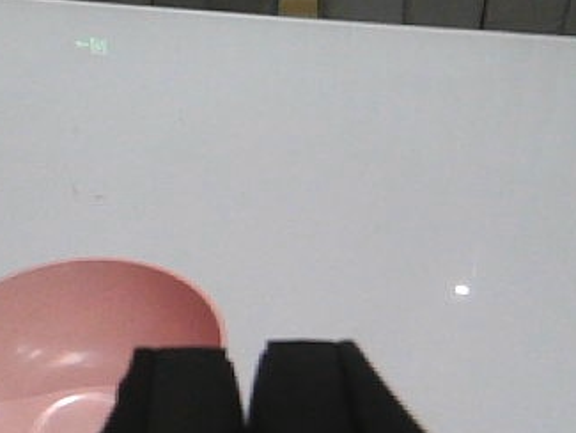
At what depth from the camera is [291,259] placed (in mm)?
540

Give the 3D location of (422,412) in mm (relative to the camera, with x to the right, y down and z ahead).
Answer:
(64, 94, 435)

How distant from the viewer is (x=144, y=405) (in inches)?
3.79

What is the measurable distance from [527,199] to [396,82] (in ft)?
0.67

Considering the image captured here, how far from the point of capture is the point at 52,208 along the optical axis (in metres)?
0.58

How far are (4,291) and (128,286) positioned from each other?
0.06m

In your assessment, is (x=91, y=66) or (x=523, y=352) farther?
(x=91, y=66)

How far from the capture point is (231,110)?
71.5 cm

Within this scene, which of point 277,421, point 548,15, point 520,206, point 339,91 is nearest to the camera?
point 277,421

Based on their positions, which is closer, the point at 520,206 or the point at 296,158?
the point at 520,206

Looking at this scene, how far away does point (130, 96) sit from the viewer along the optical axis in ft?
2.41

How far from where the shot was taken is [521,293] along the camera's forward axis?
51.8 centimetres

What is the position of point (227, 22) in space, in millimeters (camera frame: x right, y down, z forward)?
(-62, -202, 895)

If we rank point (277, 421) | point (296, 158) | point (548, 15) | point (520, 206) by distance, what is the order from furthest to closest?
point (548, 15), point (296, 158), point (520, 206), point (277, 421)

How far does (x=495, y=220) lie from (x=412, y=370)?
16.1cm

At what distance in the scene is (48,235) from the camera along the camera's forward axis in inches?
21.86

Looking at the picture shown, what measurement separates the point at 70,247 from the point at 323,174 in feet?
0.63

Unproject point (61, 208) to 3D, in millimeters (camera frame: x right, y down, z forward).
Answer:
(-154, -5, 582)

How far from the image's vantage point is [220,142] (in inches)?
26.24

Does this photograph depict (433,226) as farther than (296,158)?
No

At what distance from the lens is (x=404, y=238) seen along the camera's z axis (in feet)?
1.84

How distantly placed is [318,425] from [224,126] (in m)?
0.60
